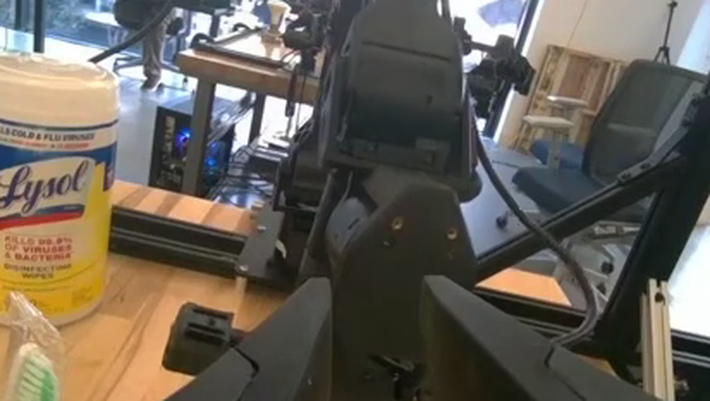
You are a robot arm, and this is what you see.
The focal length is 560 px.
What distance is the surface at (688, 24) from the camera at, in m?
I'd estimate 4.210 metres.
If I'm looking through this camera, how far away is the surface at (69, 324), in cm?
That's 47.2 centimetres.
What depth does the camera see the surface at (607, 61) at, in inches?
Depth: 173.8 inches.
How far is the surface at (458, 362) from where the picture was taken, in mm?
Roughly 85 millimetres from the viewpoint.
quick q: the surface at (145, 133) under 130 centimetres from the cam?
no
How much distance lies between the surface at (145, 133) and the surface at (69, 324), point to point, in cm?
About 286.5 centimetres.
